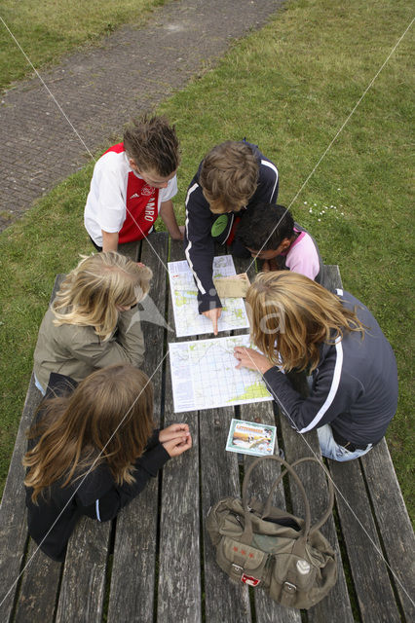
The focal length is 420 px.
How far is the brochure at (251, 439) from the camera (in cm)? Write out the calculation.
Opposite edges: (227, 435), (275, 442)
Real span ≈ 21.5 cm
Span in pixels = √((275 − 227)² + (442 − 435)²) = 49 px
Distance = focal length × real span / span in pixels = 420 × 21.5 / 49 = 184.3 cm
